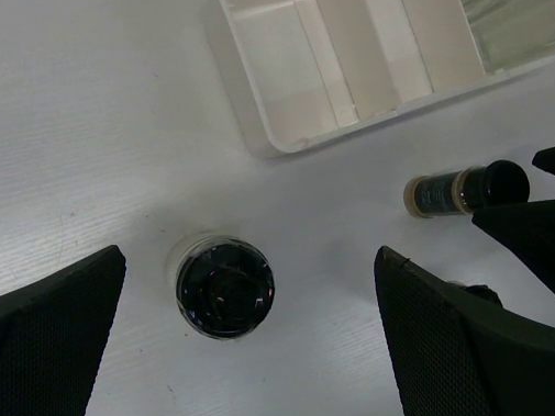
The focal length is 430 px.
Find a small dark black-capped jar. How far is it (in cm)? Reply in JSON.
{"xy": [473, 189], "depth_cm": 31.7}
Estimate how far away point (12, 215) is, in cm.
31.6
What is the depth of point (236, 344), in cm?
35.5
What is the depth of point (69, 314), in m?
0.108
